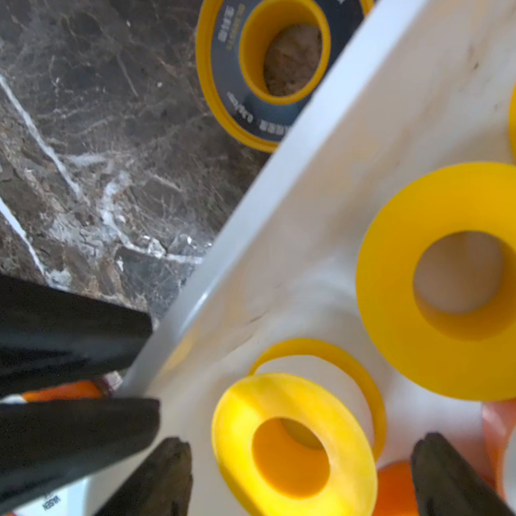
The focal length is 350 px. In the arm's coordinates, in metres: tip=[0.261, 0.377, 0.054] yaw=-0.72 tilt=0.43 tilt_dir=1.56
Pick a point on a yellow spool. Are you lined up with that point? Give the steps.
Yellow spool: at (294, 457)
Where the gripper would land: (315, 425)
Gap right in the image ~ -0.010 m
Gap up in the image ~ -0.019 m
Image right, in the arm's axes = (cos(yaw), sin(yaw)) = (cos(-0.72), sin(-0.72)) = (0.752, -0.659)
Image up, in the arm's axes = (-sin(yaw), cos(yaw)) = (0.659, 0.752)
Move = gap right * image right + gap up * image up = -0.010 * (0.752, -0.659) + (-0.019) * (0.659, 0.752) = (-0.020, -0.008) m
Target = tip + move = (0.261, 0.377) + (-0.020, -0.008) = (0.241, 0.369) m
Distance to move = sqrt((-0.020)**2 + (-0.008)**2) = 0.022 m
Lined up (within 0.02 m)? 0.022 >= 0.02, so no
